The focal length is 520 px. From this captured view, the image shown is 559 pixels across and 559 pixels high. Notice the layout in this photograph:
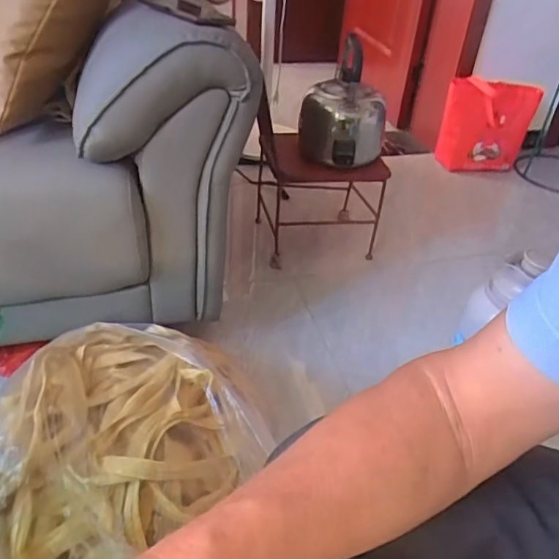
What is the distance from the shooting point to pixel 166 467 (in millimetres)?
671

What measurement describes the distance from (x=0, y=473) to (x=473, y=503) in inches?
21.65

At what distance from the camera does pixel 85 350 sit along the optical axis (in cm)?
84.3

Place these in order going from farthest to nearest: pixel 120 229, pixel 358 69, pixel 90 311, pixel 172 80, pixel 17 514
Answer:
1. pixel 358 69
2. pixel 90 311
3. pixel 120 229
4. pixel 172 80
5. pixel 17 514

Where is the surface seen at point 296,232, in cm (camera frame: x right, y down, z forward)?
(4.7, -12.8, 139.8)

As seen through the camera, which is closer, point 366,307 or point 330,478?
point 330,478

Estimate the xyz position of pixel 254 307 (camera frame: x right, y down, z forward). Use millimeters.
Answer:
(-67, 77, 1413)

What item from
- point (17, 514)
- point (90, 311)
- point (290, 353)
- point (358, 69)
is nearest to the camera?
point (17, 514)

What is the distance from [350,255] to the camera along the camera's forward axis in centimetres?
147.9

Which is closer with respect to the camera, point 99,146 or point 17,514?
point 17,514

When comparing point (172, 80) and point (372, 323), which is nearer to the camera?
point (172, 80)

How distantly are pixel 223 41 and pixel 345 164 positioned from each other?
62.3 cm

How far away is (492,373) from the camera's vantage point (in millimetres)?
315

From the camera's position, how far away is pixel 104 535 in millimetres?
607

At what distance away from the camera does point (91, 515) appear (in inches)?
24.61

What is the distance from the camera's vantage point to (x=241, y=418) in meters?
0.781

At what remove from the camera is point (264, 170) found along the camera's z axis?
1.740 metres

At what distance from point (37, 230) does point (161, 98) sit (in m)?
0.276

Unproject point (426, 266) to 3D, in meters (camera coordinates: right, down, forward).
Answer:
(0.432, -0.038, 1.522)

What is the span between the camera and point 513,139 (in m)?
2.157

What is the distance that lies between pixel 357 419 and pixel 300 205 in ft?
4.382

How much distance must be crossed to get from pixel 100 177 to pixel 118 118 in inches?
4.64

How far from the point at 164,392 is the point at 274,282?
0.691 metres
